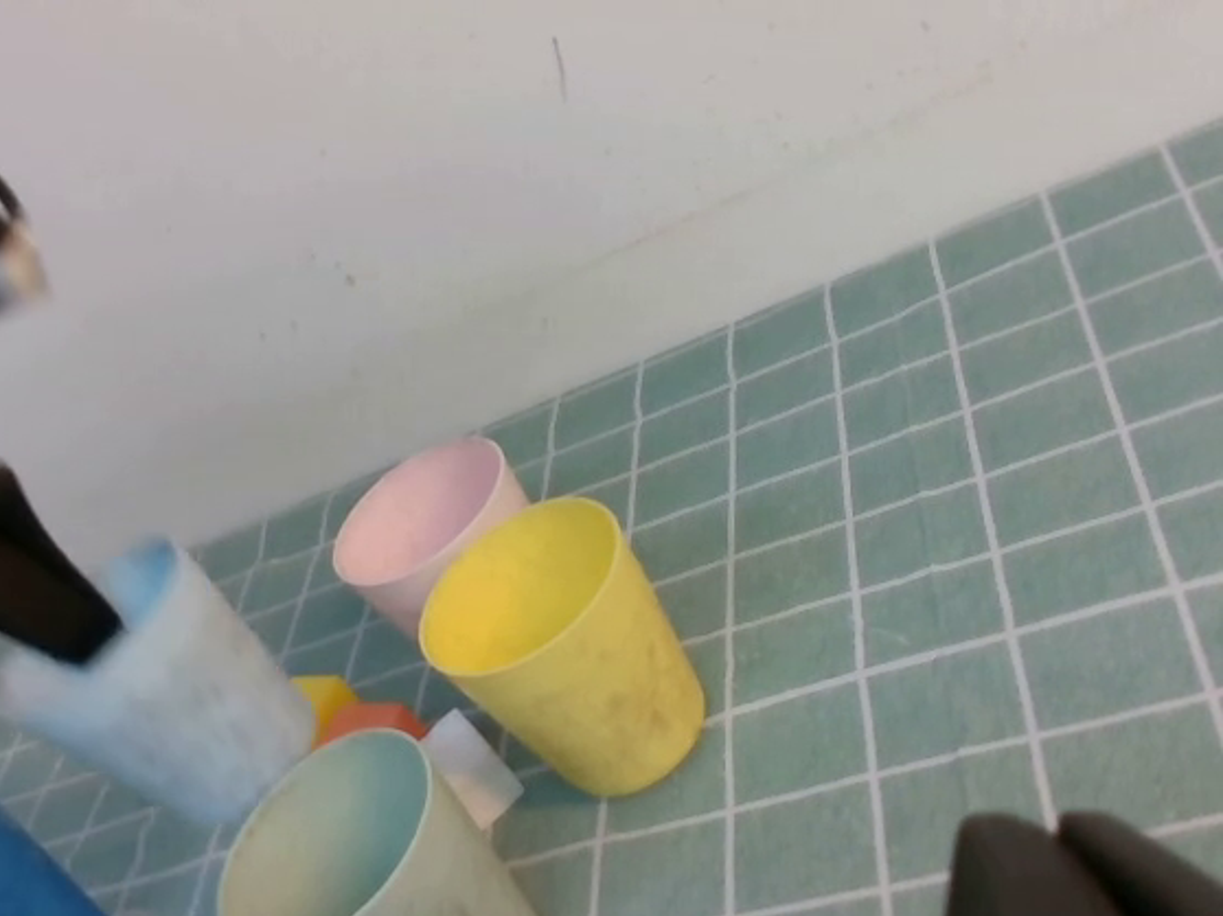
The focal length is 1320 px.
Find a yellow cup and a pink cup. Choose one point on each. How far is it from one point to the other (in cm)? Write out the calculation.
Yellow cup: pixel (592, 673), depth ≈ 43.2 cm
Pink cup: pixel (430, 505), depth ≈ 56.8 cm
Gap across the image ≈ 8.5 cm
Depth gap = 56.8 - 43.2 = 13.6 cm
Total distance = sqrt(gap across the image^2 + depth gap^2) = sqrt(8.5^2 + 13.6^2) = 16.0 cm
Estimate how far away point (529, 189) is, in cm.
64.1
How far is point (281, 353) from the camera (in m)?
0.721
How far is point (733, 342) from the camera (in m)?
0.659
